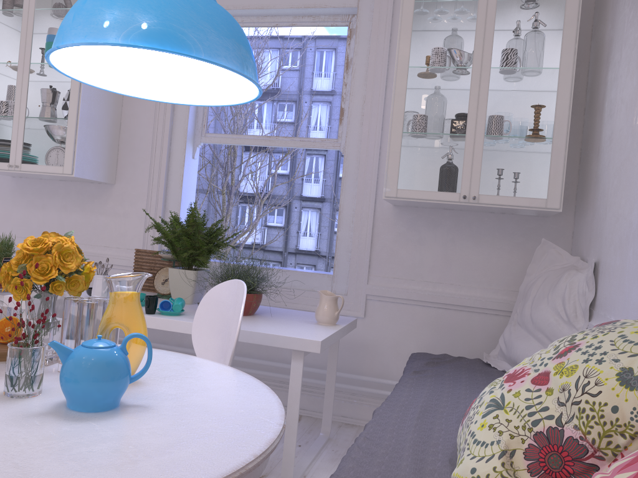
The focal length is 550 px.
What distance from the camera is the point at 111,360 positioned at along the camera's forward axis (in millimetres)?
1122

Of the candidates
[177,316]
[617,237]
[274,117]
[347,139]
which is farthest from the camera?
[274,117]

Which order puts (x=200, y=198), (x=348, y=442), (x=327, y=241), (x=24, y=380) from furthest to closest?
(x=200, y=198), (x=327, y=241), (x=348, y=442), (x=24, y=380)

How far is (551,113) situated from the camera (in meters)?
2.52

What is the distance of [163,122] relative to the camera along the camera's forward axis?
3.48 meters

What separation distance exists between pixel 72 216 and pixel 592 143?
10.2ft

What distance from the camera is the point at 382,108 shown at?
310 cm

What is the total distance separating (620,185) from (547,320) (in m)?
0.67

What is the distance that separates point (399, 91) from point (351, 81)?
0.58 metres

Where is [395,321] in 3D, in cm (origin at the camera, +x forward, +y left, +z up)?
(308, -43, -46)

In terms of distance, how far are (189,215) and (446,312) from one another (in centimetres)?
146

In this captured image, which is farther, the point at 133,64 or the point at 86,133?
the point at 86,133

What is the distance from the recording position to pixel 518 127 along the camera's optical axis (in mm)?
2559

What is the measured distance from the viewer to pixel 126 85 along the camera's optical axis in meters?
1.73

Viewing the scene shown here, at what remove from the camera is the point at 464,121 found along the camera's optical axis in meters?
2.62

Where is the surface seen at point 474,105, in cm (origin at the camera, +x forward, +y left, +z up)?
(261, -73, 63)

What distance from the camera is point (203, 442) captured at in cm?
101

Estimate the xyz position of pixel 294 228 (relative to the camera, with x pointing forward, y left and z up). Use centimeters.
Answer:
(675, 30, 13)

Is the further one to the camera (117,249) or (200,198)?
(200,198)

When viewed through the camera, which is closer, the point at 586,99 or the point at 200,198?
the point at 586,99

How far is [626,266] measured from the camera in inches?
73.3

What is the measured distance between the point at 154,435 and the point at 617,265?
5.56ft

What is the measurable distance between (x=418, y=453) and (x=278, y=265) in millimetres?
5411
